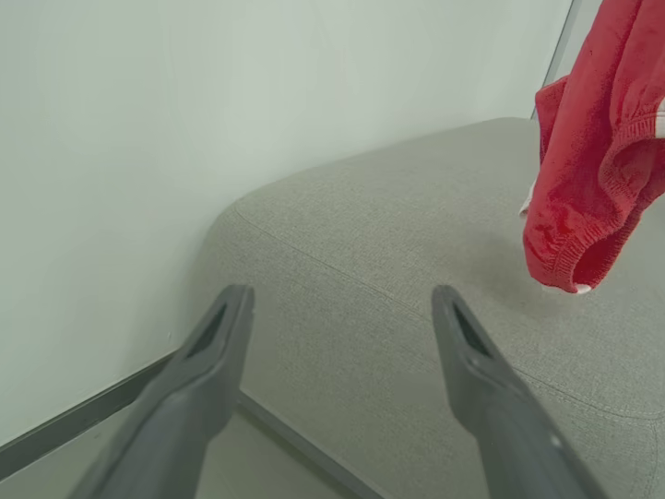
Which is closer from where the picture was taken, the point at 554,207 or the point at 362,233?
the point at 554,207

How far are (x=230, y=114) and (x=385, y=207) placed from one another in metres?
0.24

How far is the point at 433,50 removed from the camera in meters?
0.94

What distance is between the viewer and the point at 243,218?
1.789 ft

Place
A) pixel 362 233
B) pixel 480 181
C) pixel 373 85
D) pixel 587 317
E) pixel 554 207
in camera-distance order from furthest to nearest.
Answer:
pixel 373 85 > pixel 480 181 > pixel 362 233 > pixel 587 317 > pixel 554 207

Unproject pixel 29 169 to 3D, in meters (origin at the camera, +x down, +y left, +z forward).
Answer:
(-0.076, 0.287, 0.428)

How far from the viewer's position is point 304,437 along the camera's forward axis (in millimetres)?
537

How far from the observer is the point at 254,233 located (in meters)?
0.53

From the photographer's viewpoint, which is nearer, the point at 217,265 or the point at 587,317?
the point at 587,317

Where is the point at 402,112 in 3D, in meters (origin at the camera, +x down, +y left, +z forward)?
(-0.282, -0.146, 0.950)

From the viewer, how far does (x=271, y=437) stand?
2.145 ft

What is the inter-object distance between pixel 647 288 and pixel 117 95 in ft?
2.02

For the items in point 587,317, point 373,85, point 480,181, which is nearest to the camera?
point 587,317

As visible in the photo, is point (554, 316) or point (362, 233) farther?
point (362, 233)

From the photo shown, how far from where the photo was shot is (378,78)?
82.9 centimetres

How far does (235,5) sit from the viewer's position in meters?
0.53

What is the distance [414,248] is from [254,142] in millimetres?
293

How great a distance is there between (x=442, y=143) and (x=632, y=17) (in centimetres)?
56.5

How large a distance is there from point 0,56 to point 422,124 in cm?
85.0

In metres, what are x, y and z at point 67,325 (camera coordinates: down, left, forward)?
(0.091, 0.317, 0.529)

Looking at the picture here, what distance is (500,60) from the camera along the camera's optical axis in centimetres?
126.7

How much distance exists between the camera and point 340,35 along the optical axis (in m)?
0.70

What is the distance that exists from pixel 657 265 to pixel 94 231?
69.9 centimetres
